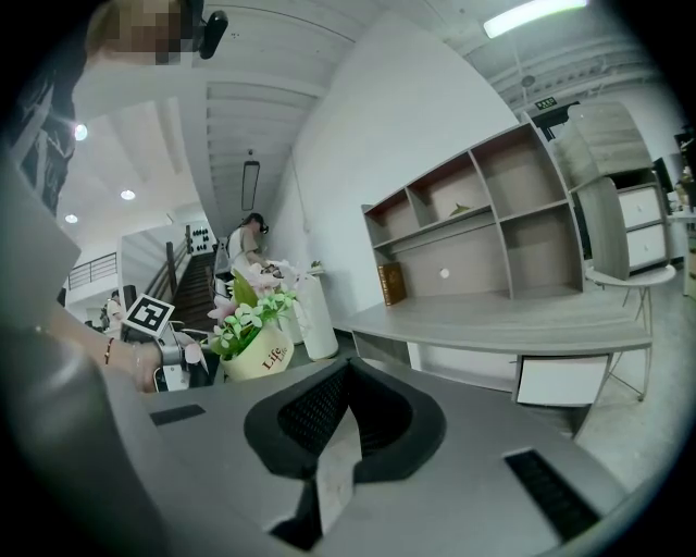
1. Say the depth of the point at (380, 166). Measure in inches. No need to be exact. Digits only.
36
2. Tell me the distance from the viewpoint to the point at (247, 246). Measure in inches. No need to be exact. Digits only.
56
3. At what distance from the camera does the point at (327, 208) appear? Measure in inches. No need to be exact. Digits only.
58
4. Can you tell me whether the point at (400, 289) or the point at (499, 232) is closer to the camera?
point at (499, 232)
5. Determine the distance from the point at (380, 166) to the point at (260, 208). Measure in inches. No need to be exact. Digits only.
125
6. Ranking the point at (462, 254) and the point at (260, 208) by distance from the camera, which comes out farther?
point at (260, 208)
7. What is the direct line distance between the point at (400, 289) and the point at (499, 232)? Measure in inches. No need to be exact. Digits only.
23
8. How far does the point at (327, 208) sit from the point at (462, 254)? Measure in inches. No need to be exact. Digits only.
48
